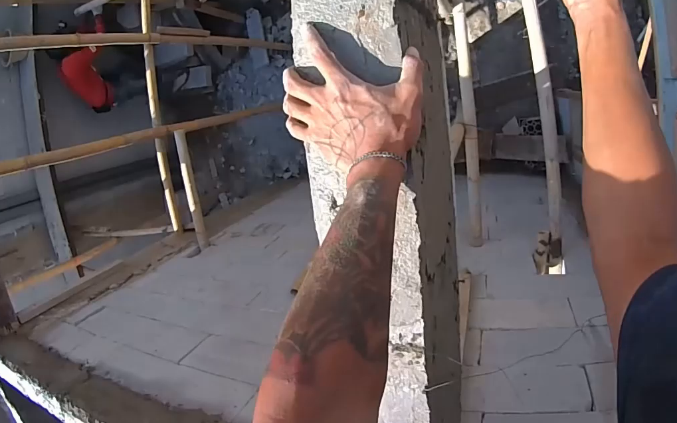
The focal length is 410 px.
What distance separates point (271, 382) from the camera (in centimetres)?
23.2

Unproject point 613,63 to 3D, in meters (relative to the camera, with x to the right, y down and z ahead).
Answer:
(0.234, -0.124, 0.274)

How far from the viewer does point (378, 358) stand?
0.268 metres

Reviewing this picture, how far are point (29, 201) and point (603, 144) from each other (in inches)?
114.54

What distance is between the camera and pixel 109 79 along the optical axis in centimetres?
250.1

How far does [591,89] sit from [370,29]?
208 millimetres

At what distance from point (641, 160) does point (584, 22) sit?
0.507ft

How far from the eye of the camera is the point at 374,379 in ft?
0.848

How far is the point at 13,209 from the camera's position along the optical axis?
199.1 centimetres

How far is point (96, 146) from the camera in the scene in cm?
175.0

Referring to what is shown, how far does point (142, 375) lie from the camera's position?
104.9 cm

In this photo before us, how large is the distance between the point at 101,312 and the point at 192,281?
1.383ft

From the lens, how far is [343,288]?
10.71 inches

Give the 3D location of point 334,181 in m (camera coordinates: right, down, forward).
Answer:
(-0.004, -0.030, 0.408)

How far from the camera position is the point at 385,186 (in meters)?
0.323

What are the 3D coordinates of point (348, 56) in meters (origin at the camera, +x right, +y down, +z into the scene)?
(0.008, -0.145, 0.365)
